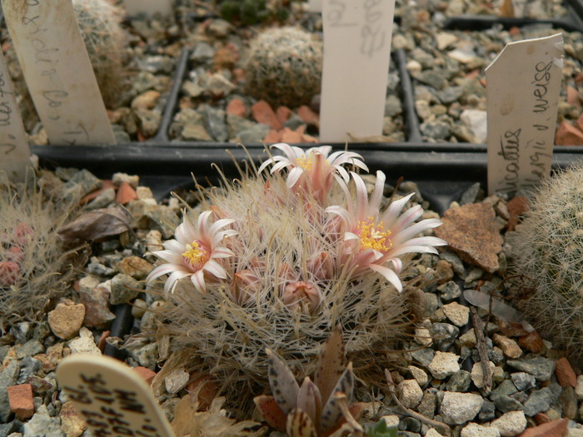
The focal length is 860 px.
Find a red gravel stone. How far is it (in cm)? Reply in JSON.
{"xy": [473, 234], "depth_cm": 20.5}
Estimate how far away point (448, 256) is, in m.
0.203
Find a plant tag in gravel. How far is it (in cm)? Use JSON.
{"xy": [522, 111], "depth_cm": 20.4}
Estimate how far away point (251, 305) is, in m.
0.172
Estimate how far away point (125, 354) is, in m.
0.192
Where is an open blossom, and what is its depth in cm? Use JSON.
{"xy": [381, 231], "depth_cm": 17.8}
